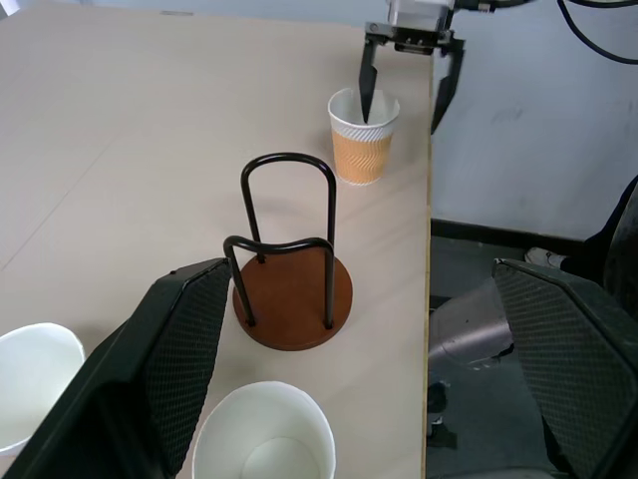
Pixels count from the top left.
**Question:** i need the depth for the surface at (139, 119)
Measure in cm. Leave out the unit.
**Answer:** 51.2

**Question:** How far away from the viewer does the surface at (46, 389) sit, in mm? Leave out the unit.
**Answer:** 266

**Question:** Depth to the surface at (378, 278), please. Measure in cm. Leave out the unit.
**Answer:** 36.0

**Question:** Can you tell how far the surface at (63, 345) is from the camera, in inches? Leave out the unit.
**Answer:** 9.8

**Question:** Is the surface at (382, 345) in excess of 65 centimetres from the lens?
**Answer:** No.

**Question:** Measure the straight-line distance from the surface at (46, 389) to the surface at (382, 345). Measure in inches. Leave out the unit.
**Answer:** 9.7

